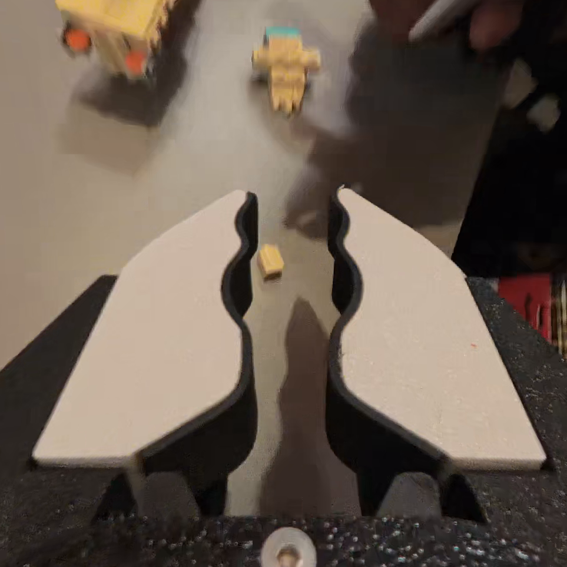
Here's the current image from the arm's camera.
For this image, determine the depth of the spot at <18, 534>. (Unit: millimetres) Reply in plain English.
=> 58 mm.
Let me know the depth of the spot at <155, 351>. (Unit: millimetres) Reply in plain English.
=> Somewhere near 79 mm.
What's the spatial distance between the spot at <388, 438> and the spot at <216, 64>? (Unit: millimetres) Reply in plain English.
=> That's roughly 205 mm.
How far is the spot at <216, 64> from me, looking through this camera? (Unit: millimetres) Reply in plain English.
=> Its depth is about 221 mm.
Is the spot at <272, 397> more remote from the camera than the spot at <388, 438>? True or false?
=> true
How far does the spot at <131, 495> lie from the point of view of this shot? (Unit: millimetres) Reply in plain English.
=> The camera is 67 mm from the spot at <131, 495>.
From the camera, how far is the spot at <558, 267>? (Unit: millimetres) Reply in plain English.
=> It's about 284 mm away.
